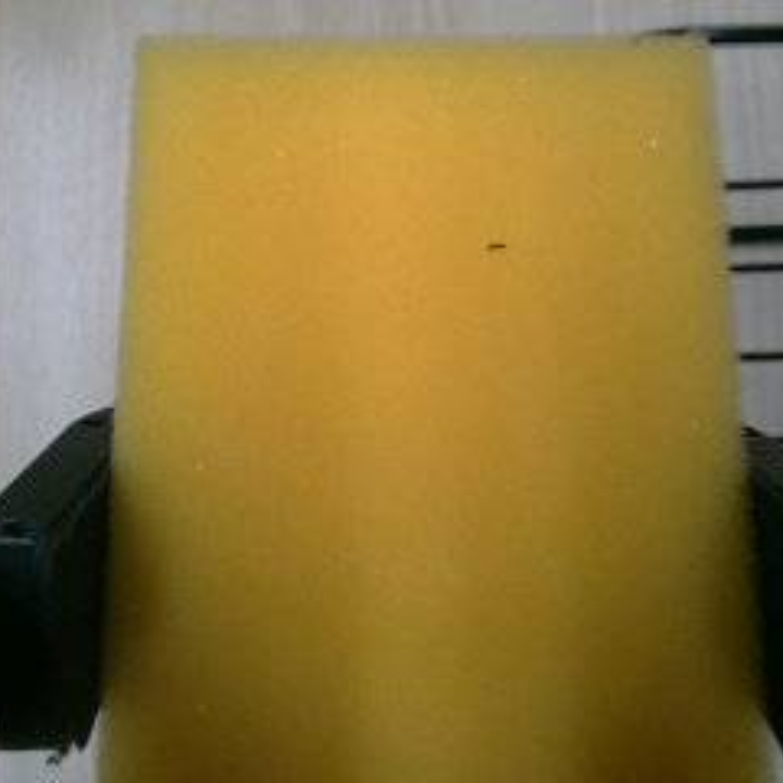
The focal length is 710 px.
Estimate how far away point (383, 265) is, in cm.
6.8
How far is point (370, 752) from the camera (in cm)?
6.3
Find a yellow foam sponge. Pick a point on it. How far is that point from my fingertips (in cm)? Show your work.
Where the fingertips would meet: at (390, 432), depth ≈ 11.2 cm
Yellow foam sponge: at (429, 539), depth ≈ 6.5 cm
Ahead = object depth - fingertip depth = 6.5 - 11.2 = -4.7 cm
Right of the fingertips ≈ 0.0 cm
Down from the fingertips ≈ 0.7 cm
Straight-line distance = sqrt(ahead^2 + right^2 + down^2) = sqrt((-4.7)^2 + 0.0^2 + 0.7^2) = 4.8 cm
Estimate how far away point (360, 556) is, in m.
0.065
